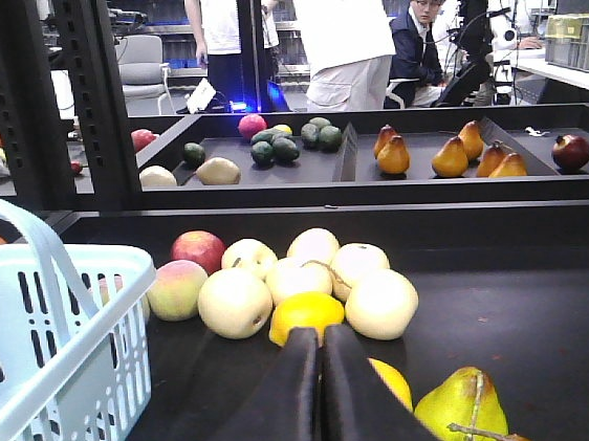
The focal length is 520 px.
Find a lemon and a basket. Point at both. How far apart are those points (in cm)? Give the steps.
Lemon: at (306, 312), depth: about 57.0 cm
Basket: at (46, 347), depth: about 53.8 cm
Difference across the image: about 26.7 cm
Depth difference = 57.0 - 53.8 = 3.2 cm
Straight-line distance = sqrt(difference across the image^2 + depth difference^2) = sqrt(26.7^2 + 3.2^2) = 26.9 cm
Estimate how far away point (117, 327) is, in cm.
43.0
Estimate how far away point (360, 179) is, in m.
1.180
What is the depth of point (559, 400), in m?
0.506
